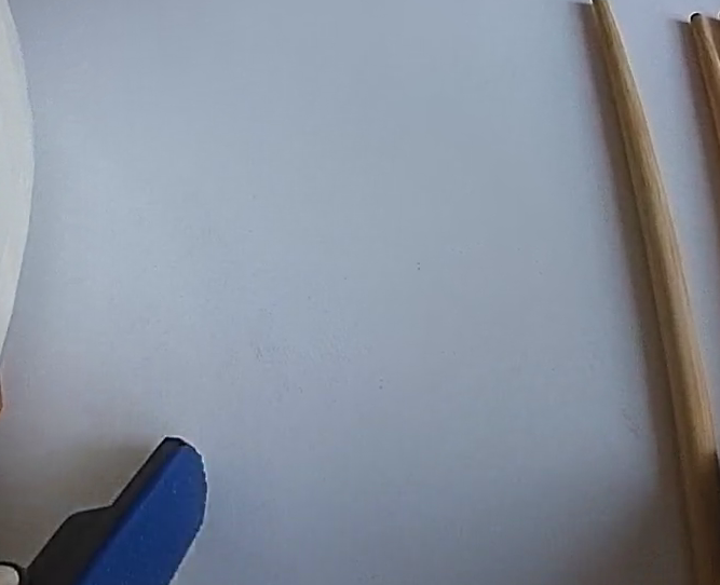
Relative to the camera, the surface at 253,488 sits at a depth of 0.121 metres.
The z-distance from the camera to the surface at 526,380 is 0.123 metres.
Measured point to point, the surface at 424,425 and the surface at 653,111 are 0.097 metres apart.
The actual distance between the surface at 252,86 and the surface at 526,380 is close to 0.106 metres.
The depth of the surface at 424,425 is 0.122 metres.
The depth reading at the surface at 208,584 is 0.113 metres.
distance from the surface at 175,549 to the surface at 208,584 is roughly 0.014 metres
